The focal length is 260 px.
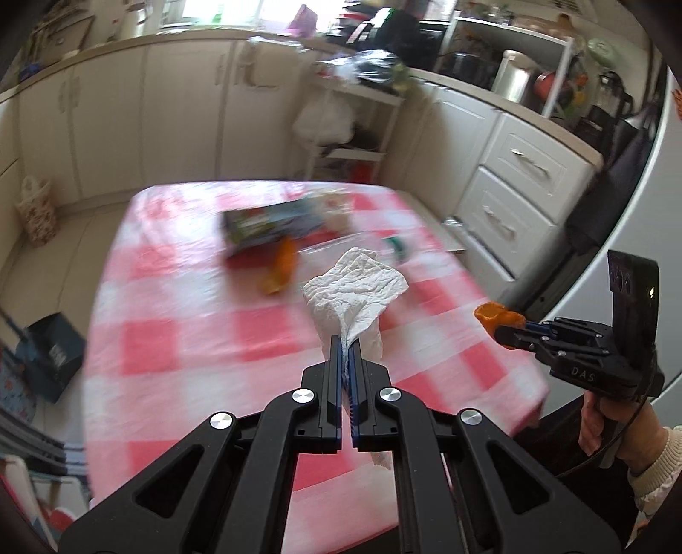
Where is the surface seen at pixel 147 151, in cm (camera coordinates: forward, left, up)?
(80.2, 82.2, 54.0)

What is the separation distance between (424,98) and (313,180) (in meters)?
0.619

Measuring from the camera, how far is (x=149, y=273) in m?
0.233

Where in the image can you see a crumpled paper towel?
(356, 284)

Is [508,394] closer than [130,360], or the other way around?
[130,360]

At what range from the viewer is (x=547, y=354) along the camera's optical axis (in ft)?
0.486

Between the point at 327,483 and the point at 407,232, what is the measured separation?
0.383m

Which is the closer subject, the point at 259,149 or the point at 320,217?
the point at 320,217

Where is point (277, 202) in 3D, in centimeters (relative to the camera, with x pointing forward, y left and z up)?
(39.7, 9.8, 11.8)

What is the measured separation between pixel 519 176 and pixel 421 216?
0.385m

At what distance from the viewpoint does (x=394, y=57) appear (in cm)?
75.3

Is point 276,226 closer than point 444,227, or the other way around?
point 276,226

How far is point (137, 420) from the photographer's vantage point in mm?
132

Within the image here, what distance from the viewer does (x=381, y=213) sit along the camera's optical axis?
0.453 metres

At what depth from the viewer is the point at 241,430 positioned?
0.067 m

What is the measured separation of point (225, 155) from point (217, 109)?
224 mm

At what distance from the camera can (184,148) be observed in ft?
2.907

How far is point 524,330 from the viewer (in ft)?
0.595
